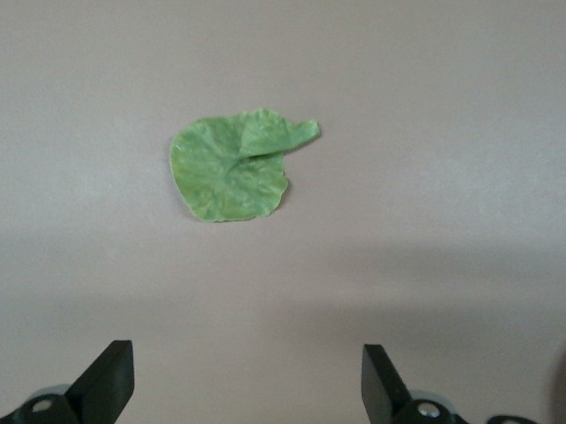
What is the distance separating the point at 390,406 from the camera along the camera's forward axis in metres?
0.11

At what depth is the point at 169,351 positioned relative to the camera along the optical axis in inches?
14.90

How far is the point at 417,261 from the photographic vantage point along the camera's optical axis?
14.96 inches

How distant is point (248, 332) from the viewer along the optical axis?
0.38m

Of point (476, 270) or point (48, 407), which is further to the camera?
point (476, 270)

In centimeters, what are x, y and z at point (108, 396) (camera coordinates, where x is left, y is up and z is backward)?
(5.9, -6.2, -12.8)

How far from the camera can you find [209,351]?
37.9 cm

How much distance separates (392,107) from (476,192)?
0.380 feet

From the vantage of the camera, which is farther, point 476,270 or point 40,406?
point 476,270

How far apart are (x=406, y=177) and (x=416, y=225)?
0.154 feet

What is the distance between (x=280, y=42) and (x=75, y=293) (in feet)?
1.05

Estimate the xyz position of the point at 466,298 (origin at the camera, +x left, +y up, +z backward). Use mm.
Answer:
(-178, -84, -380)

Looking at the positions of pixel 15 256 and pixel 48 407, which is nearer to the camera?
pixel 48 407

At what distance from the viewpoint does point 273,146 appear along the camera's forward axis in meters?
0.37

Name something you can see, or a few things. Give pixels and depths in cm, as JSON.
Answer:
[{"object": "leaf", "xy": [235, 166], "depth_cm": 37.7}]

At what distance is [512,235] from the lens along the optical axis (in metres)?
0.38

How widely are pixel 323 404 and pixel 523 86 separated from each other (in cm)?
36.6

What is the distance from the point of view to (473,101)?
1.248ft
